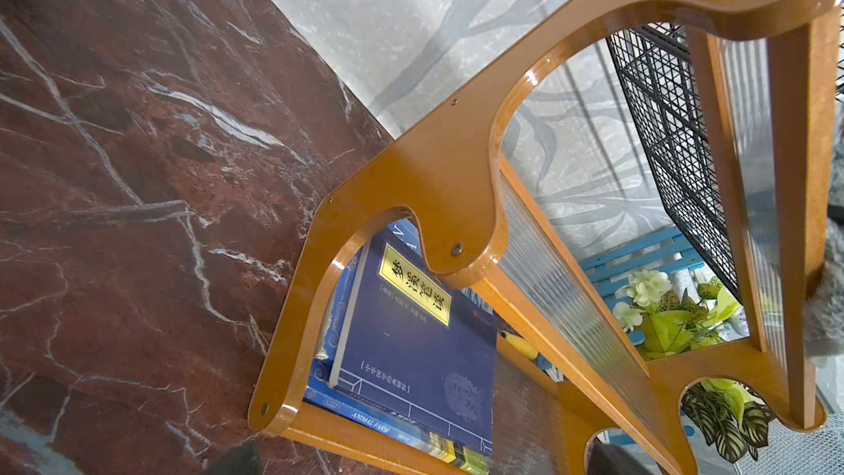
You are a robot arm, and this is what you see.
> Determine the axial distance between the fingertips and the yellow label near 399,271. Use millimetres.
Around 195 millimetres.
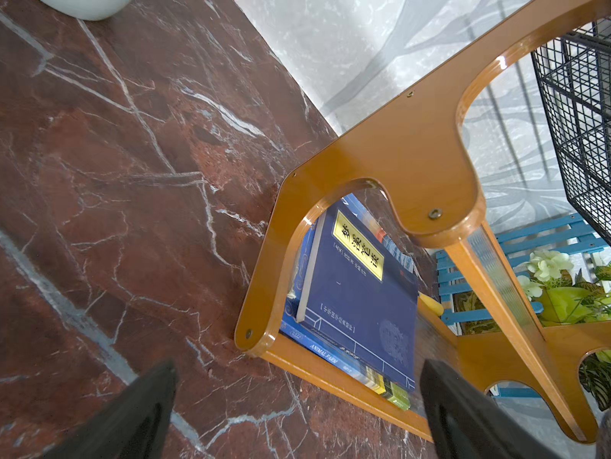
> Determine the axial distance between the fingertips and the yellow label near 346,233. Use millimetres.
Around 175 millimetres.
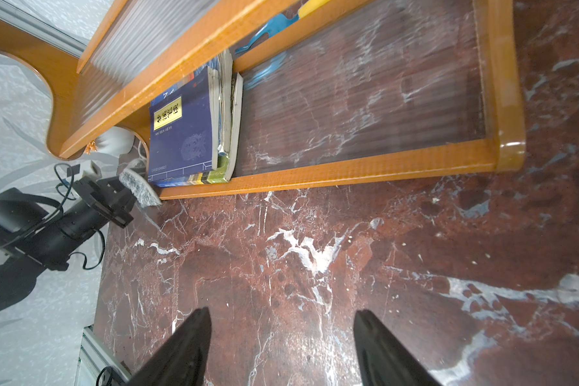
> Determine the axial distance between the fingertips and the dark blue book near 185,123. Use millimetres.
Around 280 millimetres.
